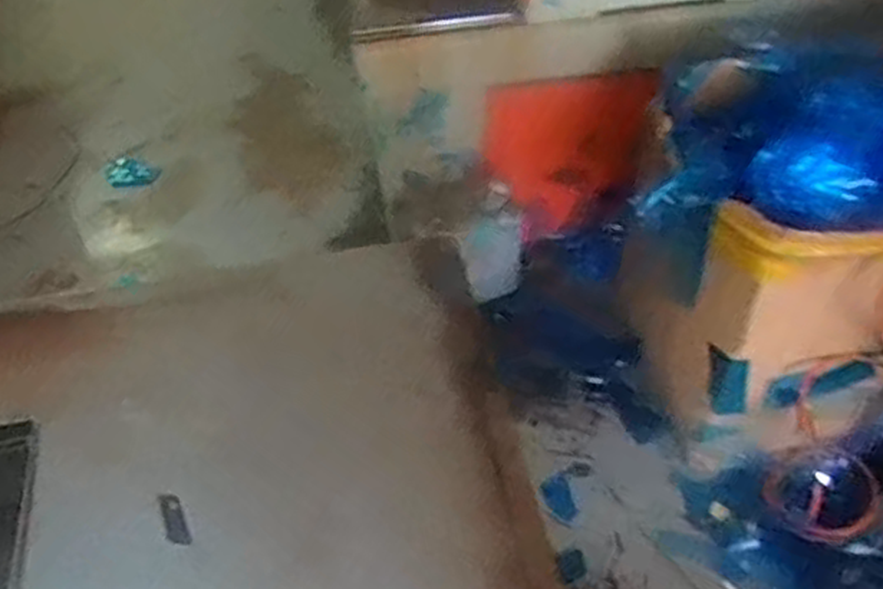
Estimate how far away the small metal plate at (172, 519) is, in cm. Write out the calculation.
Opposite edges: (168, 493), (181, 545)
Actual span ≈ 4.1 cm
Apparent span = √((181 - 168)² + (545 - 493)²) = 54 px
Focal length ≈ 840 px
Depth = focal length × actual span / apparent span = 840 × 4.1 / 54 = 63.8 cm
